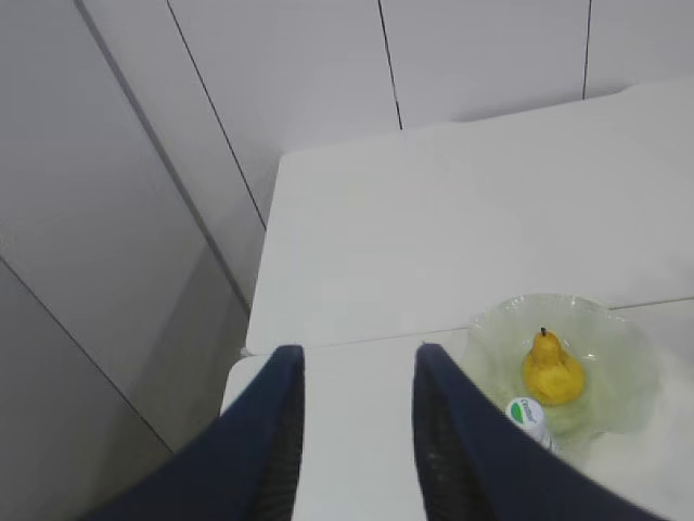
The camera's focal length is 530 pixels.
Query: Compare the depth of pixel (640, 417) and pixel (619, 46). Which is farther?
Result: Pixel (619, 46).
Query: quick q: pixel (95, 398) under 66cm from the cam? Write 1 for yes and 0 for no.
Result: 0
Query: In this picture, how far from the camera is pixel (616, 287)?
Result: 77.3cm.
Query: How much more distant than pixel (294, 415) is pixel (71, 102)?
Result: 91.6cm.
